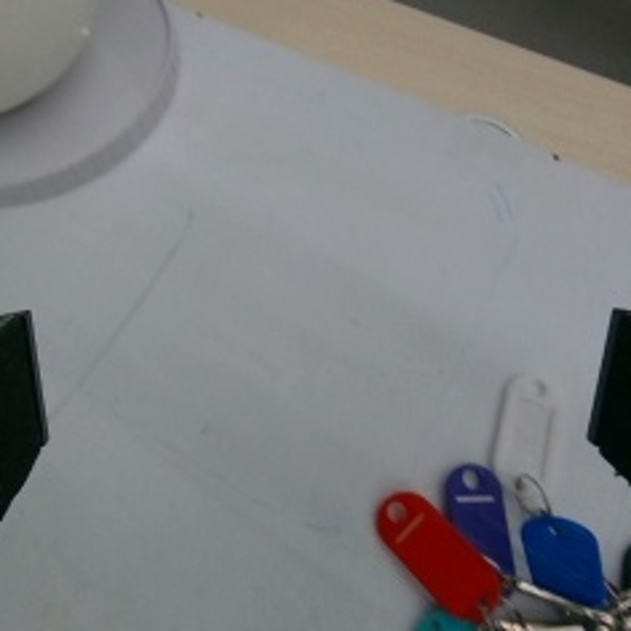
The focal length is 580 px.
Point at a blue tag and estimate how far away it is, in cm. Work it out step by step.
Position in the image: (562, 549)
Endpoints: (531, 569), (596, 554)
Size in the image = √((596 − 531)² + (569 − 554)²) = 67 px
True size ≈ 2.1 cm
Depth = focal length × true size / size in the image = 580 × 2.1 / 67 = 18.2 cm
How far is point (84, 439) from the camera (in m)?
0.228
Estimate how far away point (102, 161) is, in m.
0.273
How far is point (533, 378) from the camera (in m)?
0.229
